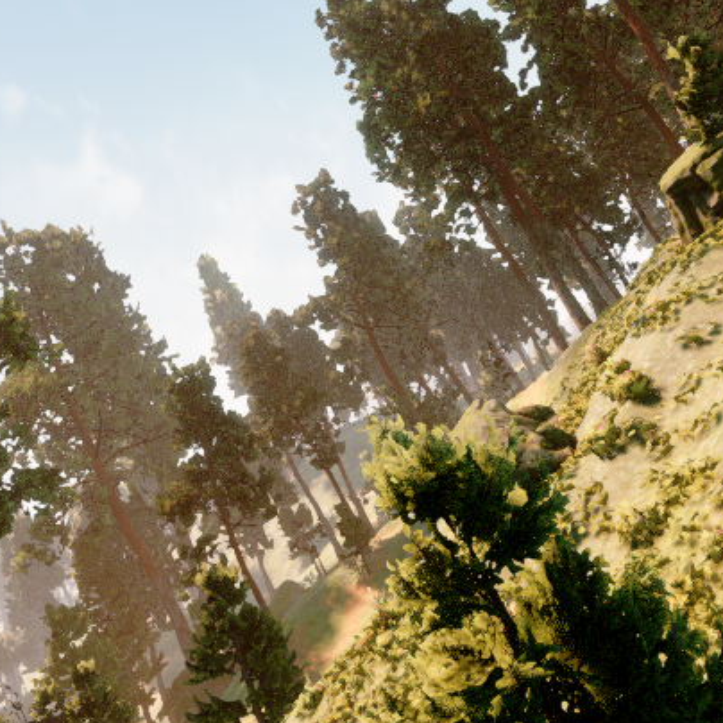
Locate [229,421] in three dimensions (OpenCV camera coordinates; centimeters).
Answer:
(-1033, 435, 4549)

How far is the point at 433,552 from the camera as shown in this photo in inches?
92.3

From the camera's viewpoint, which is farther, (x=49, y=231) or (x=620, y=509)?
(x=49, y=231)

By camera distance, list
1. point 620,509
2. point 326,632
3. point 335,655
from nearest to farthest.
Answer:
1. point 620,509
2. point 335,655
3. point 326,632

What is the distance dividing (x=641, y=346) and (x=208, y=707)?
1925cm

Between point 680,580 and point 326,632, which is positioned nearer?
point 680,580

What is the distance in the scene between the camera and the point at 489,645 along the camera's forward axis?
114 inches

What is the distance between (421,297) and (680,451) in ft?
205

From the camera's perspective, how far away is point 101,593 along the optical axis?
6379 cm

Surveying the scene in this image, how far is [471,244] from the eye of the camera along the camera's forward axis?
57.6m

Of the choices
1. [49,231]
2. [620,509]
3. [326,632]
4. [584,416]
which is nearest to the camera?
[620,509]

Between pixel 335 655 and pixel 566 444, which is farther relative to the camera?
pixel 335 655

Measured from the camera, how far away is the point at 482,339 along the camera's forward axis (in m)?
79.2

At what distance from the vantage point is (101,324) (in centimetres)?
7323

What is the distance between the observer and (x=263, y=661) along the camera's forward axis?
906 inches

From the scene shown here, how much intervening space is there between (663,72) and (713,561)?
30.6 meters

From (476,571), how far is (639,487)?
8681 mm

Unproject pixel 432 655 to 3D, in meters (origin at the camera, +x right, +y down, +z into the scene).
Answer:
(0.33, 1.37, 2.96)

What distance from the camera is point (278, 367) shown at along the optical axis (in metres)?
57.5

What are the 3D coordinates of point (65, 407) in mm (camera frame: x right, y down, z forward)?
(-32577, 4597, 63185)

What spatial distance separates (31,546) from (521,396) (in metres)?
49.4

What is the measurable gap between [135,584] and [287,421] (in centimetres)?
3063

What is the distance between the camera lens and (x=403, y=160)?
5013cm
